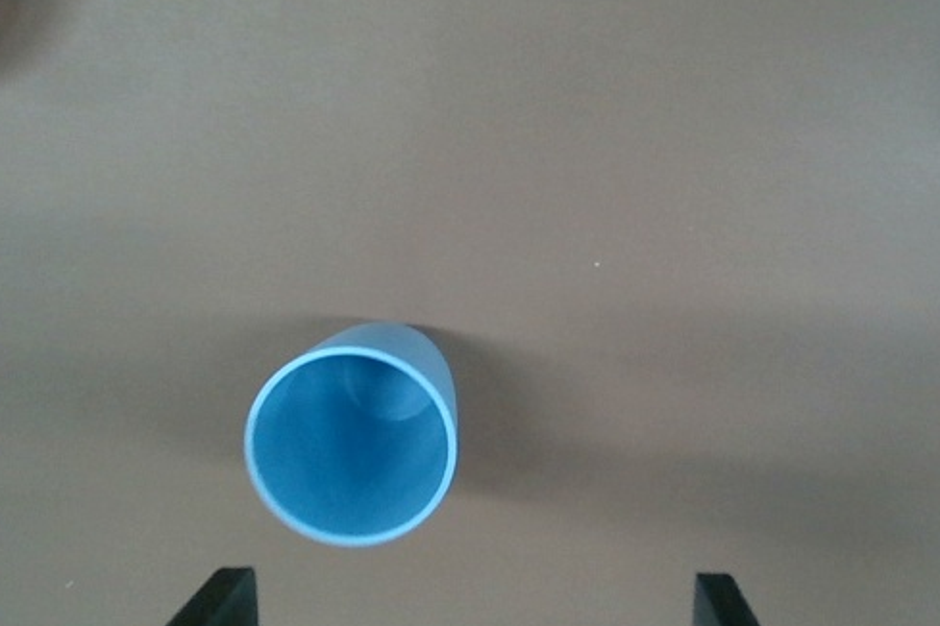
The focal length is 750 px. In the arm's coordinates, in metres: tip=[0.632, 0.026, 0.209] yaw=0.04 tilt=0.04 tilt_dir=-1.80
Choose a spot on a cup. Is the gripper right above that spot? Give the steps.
Cup: at (354, 423)
Going straight down, the gripper lands at: (511, 369)
Gap right in the picture ≈ -0.078 m
Gap up in the picture ≈ -0.024 m
Picture right, in the arm's axes = (cos(yaw), sin(yaw)) = (cos(0.04), sin(0.04)) = (0.999, 0.040)
Picture up, in the arm's axes = (-sin(yaw), cos(yaw)) = (-0.040, 0.999)
Move = gap right * picture right + gap up * picture up = -0.078 * (0.999, 0.040) + (-0.024) * (-0.040, 0.999) = (-0.077, -0.027) m
New position = tip + move = (0.632, 0.026) + (-0.077, -0.027) = (0.555, -0.001) m
Length of the move = sqrt((-0.077)^2 + (-0.027)^2) = 0.082 m
Lined up (within 0.02 m)? 0.082 >= 0.02, so no
